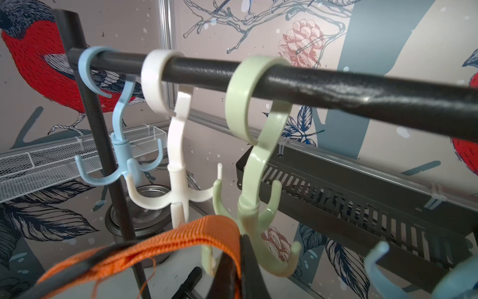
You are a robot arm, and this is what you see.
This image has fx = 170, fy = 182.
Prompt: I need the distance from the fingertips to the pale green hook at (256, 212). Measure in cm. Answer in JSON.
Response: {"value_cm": 2.3}

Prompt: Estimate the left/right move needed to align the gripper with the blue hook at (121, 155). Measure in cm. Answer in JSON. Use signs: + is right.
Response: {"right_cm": -12.8}

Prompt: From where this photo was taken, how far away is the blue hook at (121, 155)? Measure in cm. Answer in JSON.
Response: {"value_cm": 18.3}

